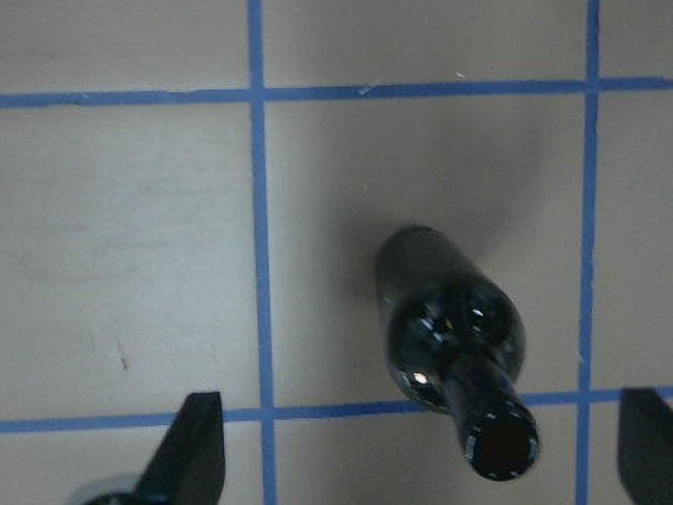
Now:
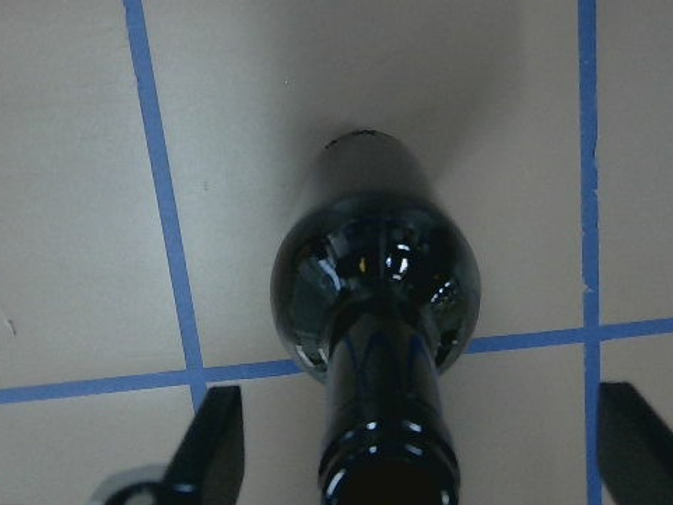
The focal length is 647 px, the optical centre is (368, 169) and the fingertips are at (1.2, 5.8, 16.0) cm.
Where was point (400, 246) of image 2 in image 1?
[476, 311]
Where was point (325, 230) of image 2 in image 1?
[422, 298]
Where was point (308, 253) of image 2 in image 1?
[412, 314]
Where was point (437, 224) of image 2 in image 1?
[498, 297]
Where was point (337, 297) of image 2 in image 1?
[439, 343]
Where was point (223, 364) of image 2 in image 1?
[290, 405]
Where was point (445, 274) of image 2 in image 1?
[505, 331]
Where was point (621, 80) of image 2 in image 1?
[613, 203]
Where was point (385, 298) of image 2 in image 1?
[471, 345]
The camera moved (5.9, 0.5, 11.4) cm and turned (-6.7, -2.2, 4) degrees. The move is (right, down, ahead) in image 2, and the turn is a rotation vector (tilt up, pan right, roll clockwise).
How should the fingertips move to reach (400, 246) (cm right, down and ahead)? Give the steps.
Match in image 1: (476, 311)
Lens distortion: small
With the camera's turn undone = (476, 311) rotated by (6.7, 2.2, -4) degrees = (507, 226)
Shift in x = 507 - 400 = 107 px
Pixels from centre = 507 - 368 = 139 px
Depth = (focal length * move right - pixels from centre * move ahead) / shift = (647 * 5.9 - 139 * 11.4) / 107 = (3817.3 - 1584.6) / 107 = 2232.7 / 107 = 20.9 cm
Right of the camera = (x - centre x) * depth / focal length = (400 - 368) * 20.9 / 647 = 1.0 cm
Down from the camera = (y - centre y) * depth / focal length = (246 - 169) * 20.9 / 647 = 2.5 cm
Offset = (right, down, depth) - fingertips = (1.0, 2.5, 20.9) - (1.2, 5.8, 16.0) = (-0.2, -3.3, 4.9) cm
Between the fingers? no
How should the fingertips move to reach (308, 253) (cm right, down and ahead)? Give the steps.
Match in image 1: (412, 314)
Lens distortion: small
With the camera's turn undone = (412, 314) rotated by (6.7, 2.2, -4) degrees = (443, 232)
Shift in x = 443 - 308 = 135 px
Pixels from centre = 443 - 368 = 75 px
Depth = (focal length * move right - pixels from centre * move ahead) / shift = (647 * 5.9 - 75 * 11.4) / 135 = (3817.3 - 855) / 135 = 2962.3 / 135 = 21.9 cm
Right of the camera = (x - centre x) * depth / focal length = (308 - 368) * 21.9 / 647 = -2.0 cm
Down from the camera = (y - centre y) * depth / focal length = (253 - 169) * 21.9 / 647 = 2.8 cm
Offset = (right, down, depth) - fingertips = (-2.0, 2.8, 21.9) - (1.2, 5.8, 16.0) = (-3.2, -3.0, 5.9) cm
Between the fingers? no
